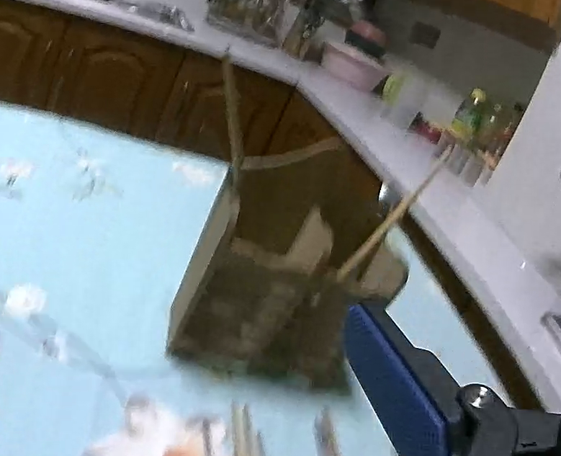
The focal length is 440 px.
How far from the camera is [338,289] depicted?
314 mm

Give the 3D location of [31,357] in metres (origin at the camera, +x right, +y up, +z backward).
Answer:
(-0.164, -0.094, -0.261)

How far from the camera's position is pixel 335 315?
1.085 feet

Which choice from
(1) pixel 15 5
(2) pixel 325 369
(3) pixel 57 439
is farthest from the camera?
(1) pixel 15 5

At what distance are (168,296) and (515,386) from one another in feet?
1.597

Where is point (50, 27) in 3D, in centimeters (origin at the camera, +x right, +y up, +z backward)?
(-61.8, 55.8, -101.8)

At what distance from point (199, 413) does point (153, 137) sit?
1.145 meters

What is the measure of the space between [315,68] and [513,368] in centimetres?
140.9

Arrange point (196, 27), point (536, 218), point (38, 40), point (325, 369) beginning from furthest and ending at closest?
point (196, 27) > point (38, 40) > point (536, 218) > point (325, 369)

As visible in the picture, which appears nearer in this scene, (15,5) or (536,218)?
(536,218)

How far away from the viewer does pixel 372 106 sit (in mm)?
1462

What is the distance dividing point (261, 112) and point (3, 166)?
1.036 m

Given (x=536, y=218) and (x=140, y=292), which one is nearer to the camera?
(x=140, y=292)

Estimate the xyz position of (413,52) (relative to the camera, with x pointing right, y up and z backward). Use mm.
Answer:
(578, 688, -1680)

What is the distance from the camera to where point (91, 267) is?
1.190 feet

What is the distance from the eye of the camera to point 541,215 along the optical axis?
2.833ft

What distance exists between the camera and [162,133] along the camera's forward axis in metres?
1.314

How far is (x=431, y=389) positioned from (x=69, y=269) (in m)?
0.335

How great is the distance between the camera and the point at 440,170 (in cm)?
111.7

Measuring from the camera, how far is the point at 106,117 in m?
1.230

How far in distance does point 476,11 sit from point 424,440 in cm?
146.6

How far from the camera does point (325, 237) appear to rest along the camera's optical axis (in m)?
0.305

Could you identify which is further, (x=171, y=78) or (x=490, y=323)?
(x=171, y=78)
